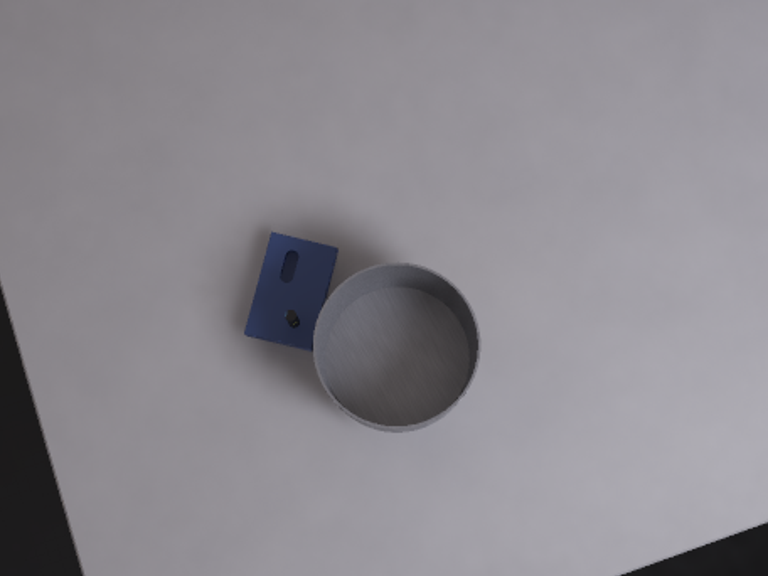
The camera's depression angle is 80°.
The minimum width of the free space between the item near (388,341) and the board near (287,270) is 0.7cm.
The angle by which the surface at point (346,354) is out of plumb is 90°.
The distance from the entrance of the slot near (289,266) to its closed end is 0.9cm.
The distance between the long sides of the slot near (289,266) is 1.1cm.
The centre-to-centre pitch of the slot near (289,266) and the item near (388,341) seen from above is 11.2cm.
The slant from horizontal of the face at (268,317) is 0°.
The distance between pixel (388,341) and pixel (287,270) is 9.9cm.
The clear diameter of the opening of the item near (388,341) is 12.2cm.
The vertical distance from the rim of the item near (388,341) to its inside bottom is 7.8cm.
